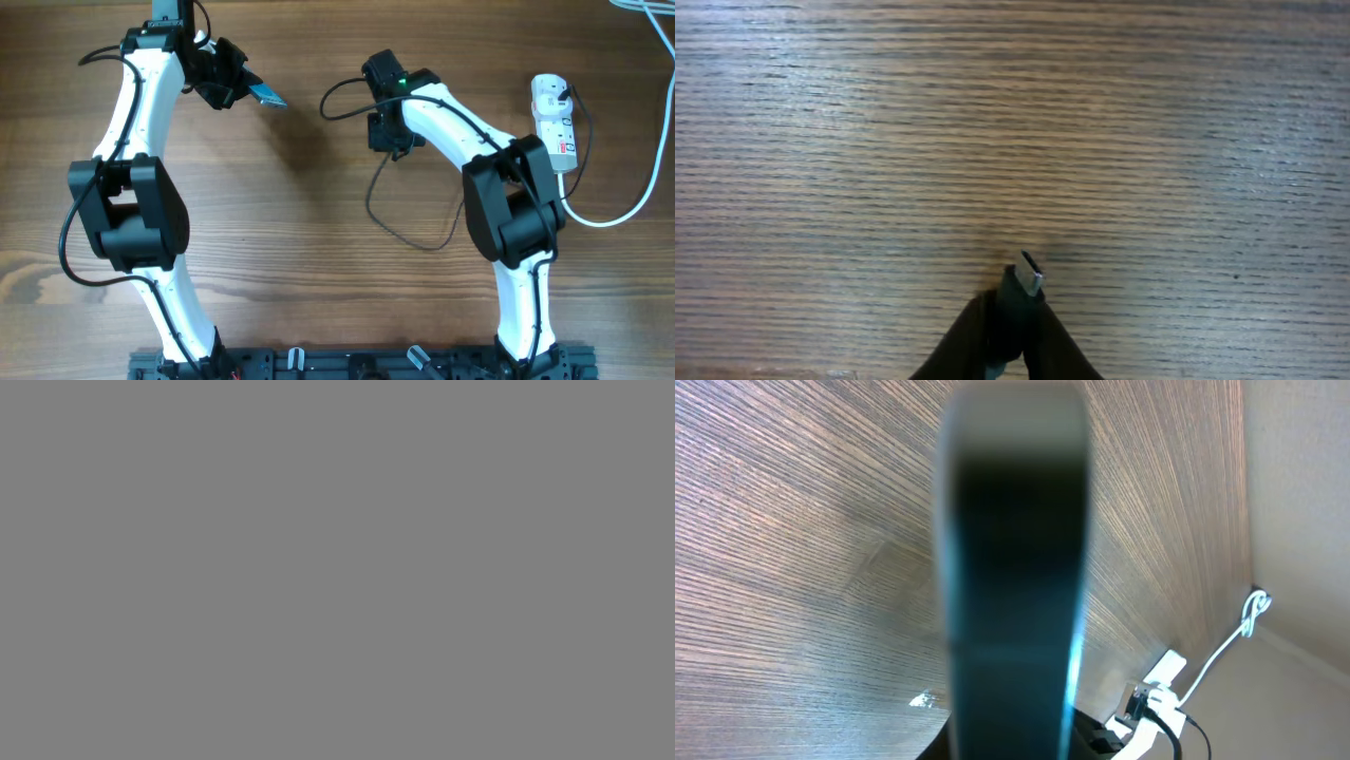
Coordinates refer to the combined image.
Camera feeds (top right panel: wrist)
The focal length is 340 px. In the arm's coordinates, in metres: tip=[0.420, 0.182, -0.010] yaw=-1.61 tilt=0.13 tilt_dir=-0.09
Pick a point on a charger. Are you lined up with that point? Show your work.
Charger: pixel (1028, 279)
Where the gripper would land: (1007, 315)
Offset right in the picture: about 0.005 m
Offset up in the picture: about 0.014 m
Picture right, in the arm's axes = (cos(yaw), sin(yaw)) = (cos(-1.61), sin(-1.61)) = (-0.039, -0.999)
Picture up, in the arm's axes = (-sin(yaw), cos(yaw)) = (0.999, -0.039)
Move = offset right * picture right + offset up * picture up = 0.005 * (-0.039, -0.999) + 0.014 * (0.999, -0.039) = (0.014, -0.006) m
Goal = tip + move = (0.420, 0.182) + (0.014, -0.006) = (0.434, 0.176) m
Length of the move = sqrt(0.014^2 + (-0.006)^2) = 0.015 m
Lined up (within 0.02 m)? 0.015 < 0.02, so yes
